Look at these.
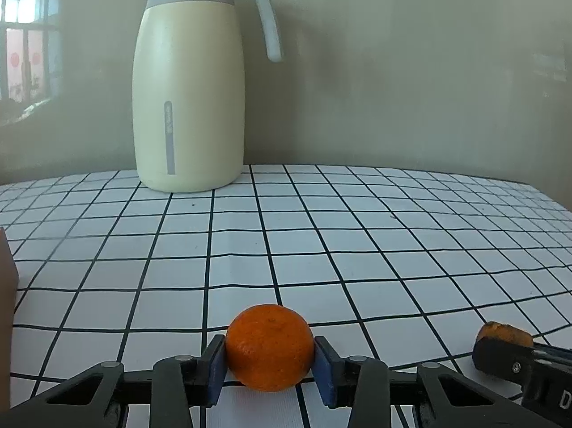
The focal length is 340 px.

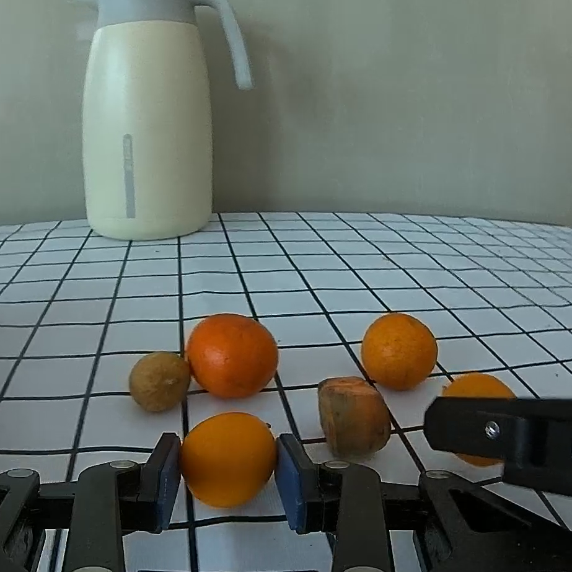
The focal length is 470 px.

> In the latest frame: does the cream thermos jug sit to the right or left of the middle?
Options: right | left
left
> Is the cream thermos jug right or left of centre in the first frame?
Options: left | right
left
